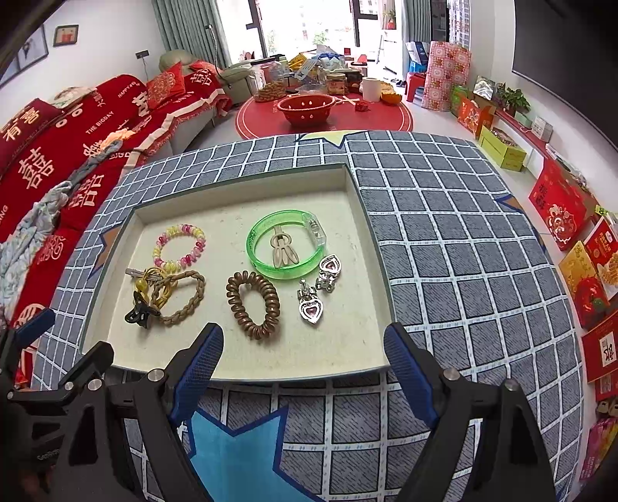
**Question:** What distance is the surface at (134, 241) from the camera at?
**Answer:** 265 mm

**Question:** What distance is the surface at (219, 125) from the camera at?
**Answer:** 1881 mm

**Question:** What distance is the surface at (350, 68) from the camera at?
**Answer:** 934 mm

**Question:** What distance is the surface at (476, 220) from the camera at?
**Answer:** 221 mm

**Question:** What distance is the surface at (304, 407) from the camera at?
**Answer:** 148 mm

